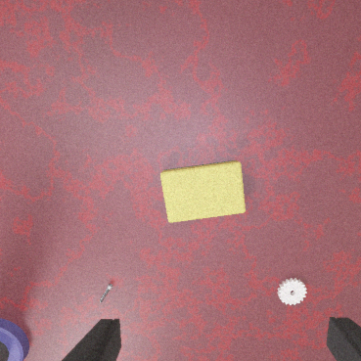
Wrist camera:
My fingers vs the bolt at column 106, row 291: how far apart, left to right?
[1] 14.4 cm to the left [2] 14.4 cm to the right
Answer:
[1]
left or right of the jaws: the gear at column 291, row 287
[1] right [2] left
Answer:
[1]
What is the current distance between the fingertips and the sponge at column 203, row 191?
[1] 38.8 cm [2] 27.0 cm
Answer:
[2]
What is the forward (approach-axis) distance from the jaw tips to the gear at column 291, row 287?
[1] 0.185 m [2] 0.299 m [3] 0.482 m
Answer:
[2]
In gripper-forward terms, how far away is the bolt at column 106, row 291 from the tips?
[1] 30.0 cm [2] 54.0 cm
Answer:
[1]
